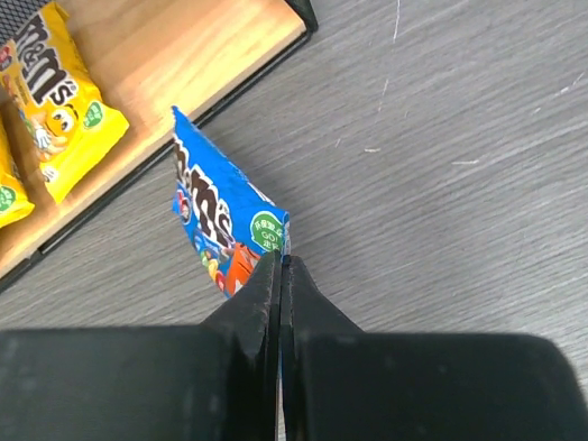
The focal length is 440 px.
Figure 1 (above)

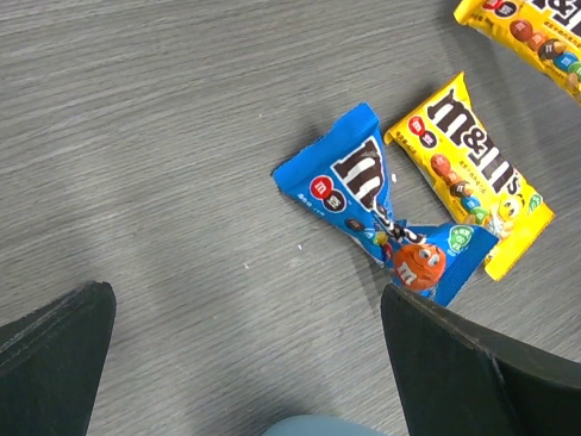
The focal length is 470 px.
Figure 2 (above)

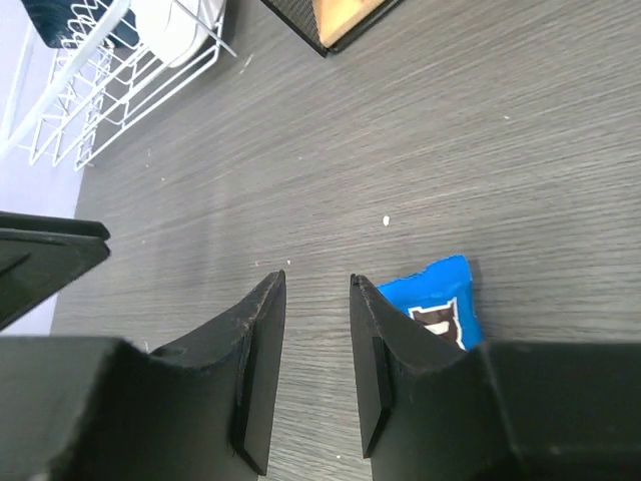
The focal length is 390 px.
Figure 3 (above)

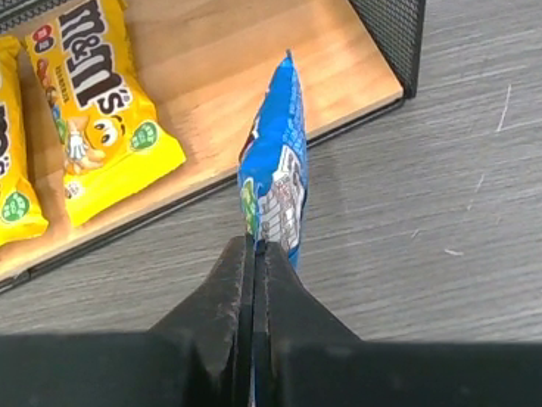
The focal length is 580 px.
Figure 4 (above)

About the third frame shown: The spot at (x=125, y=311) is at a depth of 427mm.
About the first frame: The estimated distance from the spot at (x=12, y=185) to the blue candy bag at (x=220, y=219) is 158mm.
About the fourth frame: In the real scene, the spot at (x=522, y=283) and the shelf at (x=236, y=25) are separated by 197mm, point to point.
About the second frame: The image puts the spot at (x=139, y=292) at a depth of 230mm.
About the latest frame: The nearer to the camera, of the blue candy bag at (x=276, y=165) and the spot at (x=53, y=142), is the blue candy bag at (x=276, y=165).
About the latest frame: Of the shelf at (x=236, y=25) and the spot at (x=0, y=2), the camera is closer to the spot at (x=0, y=2).
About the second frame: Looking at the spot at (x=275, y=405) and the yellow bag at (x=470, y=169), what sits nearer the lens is the spot at (x=275, y=405).
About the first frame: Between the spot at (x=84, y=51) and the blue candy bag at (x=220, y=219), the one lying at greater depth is the spot at (x=84, y=51).
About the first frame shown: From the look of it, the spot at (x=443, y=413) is 31mm from the camera.
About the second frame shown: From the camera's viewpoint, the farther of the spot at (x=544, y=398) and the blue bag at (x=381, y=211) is the blue bag at (x=381, y=211).
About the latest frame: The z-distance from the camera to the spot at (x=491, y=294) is 262mm.
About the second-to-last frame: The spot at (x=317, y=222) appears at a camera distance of 265mm.
